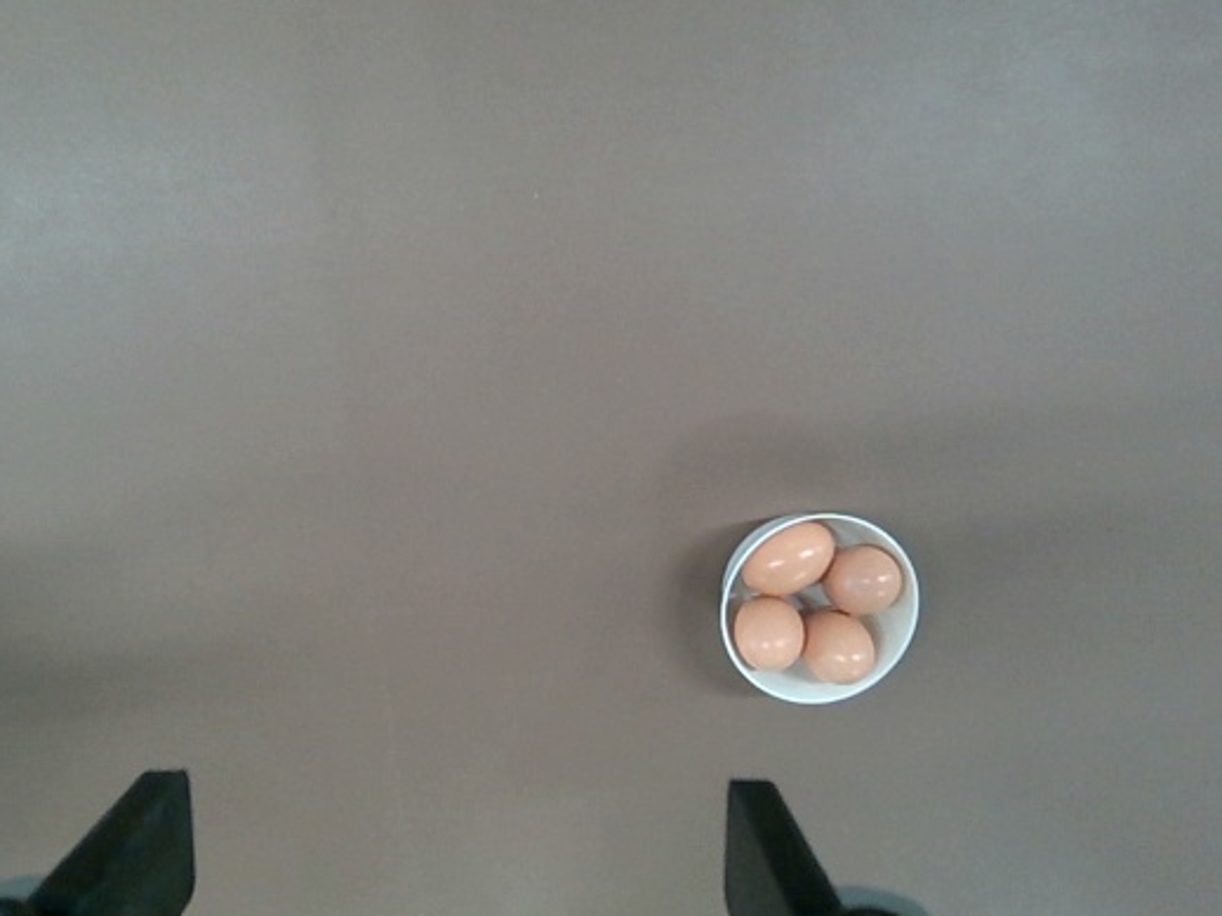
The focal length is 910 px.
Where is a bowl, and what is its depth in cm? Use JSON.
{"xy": [893, 625], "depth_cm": 55.1}
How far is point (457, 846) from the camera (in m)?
0.612
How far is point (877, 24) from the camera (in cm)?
51.2
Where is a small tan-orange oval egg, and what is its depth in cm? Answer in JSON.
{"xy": [789, 561], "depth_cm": 53.8}
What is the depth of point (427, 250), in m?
0.532
